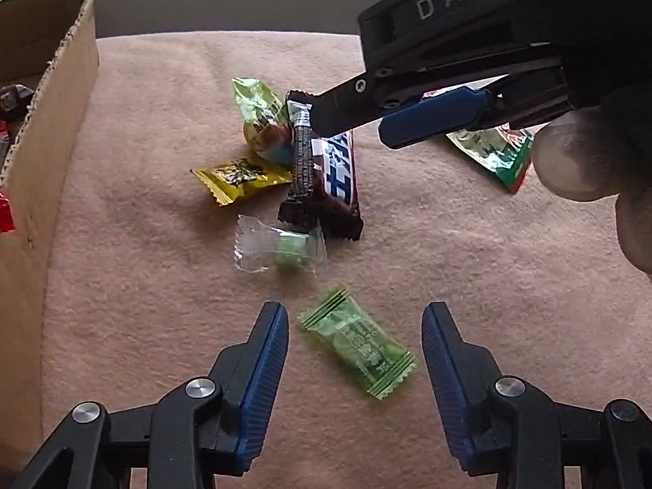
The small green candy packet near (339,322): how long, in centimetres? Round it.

I make the small green candy packet near (339,322) about 5 cm.

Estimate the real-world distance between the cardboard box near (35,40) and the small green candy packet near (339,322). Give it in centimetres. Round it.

Just about 27 cm.

